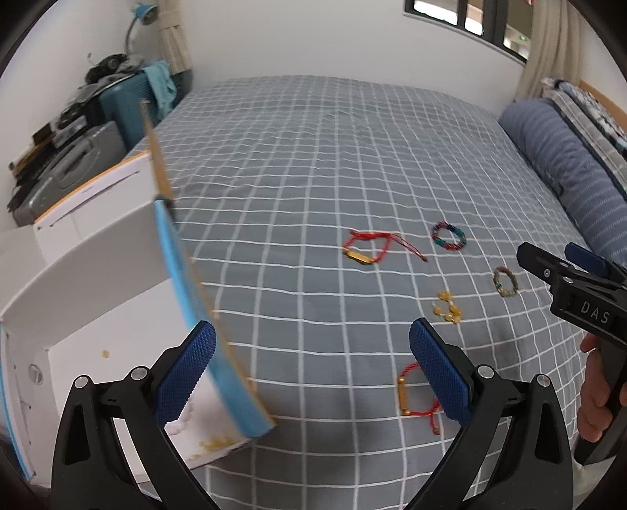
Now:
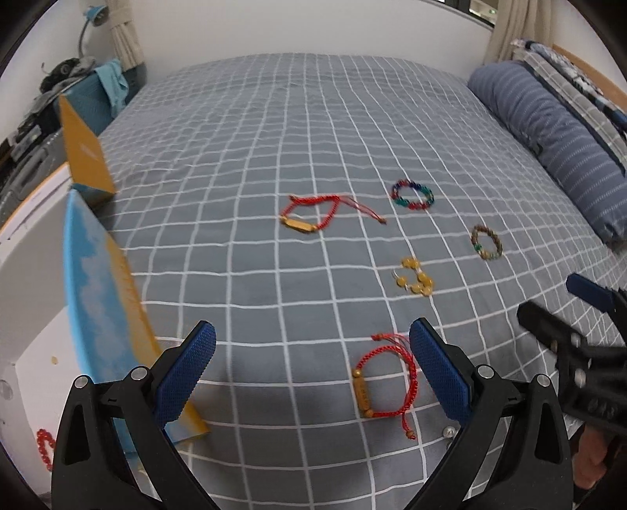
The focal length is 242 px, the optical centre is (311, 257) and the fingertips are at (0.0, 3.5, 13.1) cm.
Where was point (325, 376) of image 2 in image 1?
[377, 381]
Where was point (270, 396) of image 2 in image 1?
[333, 395]
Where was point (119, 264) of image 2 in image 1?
[194, 273]
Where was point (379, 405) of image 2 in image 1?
[415, 406]
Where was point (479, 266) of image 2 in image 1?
[498, 301]
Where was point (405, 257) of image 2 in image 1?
[441, 291]
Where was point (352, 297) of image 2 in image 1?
[400, 320]
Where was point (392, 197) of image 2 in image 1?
[432, 237]
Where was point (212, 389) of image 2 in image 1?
[283, 389]
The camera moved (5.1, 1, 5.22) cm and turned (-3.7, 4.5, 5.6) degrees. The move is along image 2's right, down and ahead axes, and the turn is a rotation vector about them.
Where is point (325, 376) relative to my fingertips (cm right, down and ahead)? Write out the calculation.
Same point in image 1: (377, 381)
Lens distortion: too large to triangulate
Estimated depth ≈ 18.2 cm
Right of the camera ≈ 1.2 cm
Down from the camera ≈ 9.8 cm
From the fingertips = (right, down, depth) − fingertips = (1.2, 9.8, 18.2) − (0.0, 3.5, 13.1) = (1.2, 6.3, 5.1) cm
Would closing now pinch that exact spot? no
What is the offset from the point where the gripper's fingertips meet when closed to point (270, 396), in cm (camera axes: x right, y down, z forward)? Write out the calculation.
Same point in image 1: (333, 395)
Lens distortion: too large to triangulate
Estimated depth ≈ 17.0 cm
Right of the camera ≈ -3.2 cm
Down from the camera ≈ 11.2 cm
From the fingertips = (right, down, depth) − fingertips = (-3.2, 11.2, 17.0) − (0.0, 3.5, 13.1) = (-3.2, 7.7, 3.9) cm
Would closing now pinch that exact spot? no
